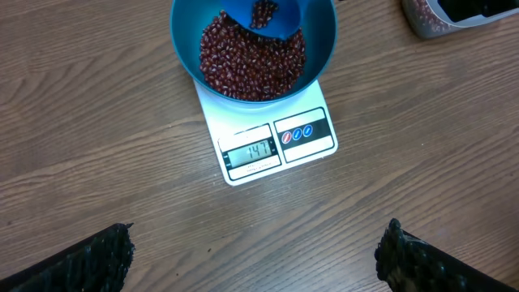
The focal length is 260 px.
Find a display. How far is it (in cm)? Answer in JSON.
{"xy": [255, 151], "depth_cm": 33.4}
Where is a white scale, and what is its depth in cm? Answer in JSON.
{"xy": [272, 136], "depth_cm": 33.6}
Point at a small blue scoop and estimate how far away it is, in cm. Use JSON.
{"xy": [285, 23], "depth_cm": 31.0}
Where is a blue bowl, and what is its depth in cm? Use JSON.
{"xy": [193, 12], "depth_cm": 29.1}
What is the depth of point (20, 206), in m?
0.33
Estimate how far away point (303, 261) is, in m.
0.34
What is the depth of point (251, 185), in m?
0.35
